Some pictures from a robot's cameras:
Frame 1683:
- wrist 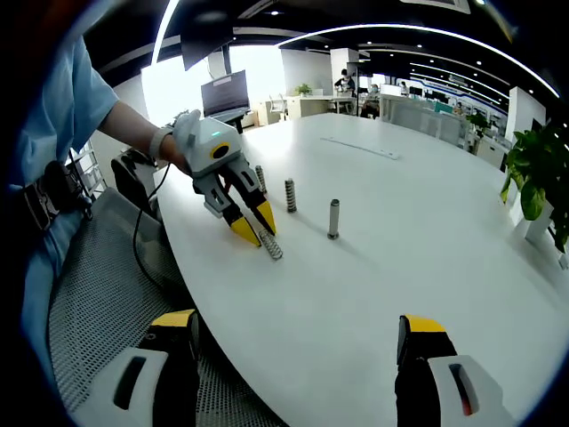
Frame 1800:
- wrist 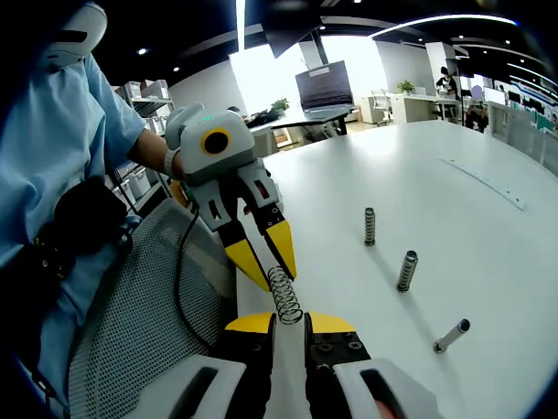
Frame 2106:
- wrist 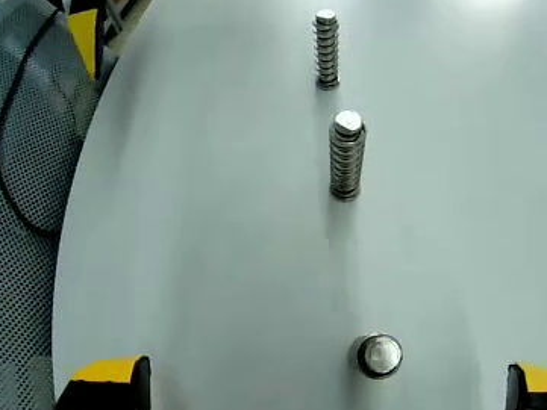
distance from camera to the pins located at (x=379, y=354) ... 8.6 cm
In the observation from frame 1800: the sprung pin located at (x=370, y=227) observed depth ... 23.8 cm
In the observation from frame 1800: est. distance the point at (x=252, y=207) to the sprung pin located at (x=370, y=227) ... 15.7 cm
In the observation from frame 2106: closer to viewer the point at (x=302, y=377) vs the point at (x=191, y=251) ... The point at (x=302, y=377)
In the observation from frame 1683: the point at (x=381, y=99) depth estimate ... 138.3 cm
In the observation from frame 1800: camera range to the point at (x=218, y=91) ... 359.9 cm
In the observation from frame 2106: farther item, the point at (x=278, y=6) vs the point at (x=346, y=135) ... The point at (x=278, y=6)
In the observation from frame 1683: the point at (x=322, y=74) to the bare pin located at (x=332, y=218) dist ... 565.9 cm
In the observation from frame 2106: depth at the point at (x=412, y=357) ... 13.0 cm
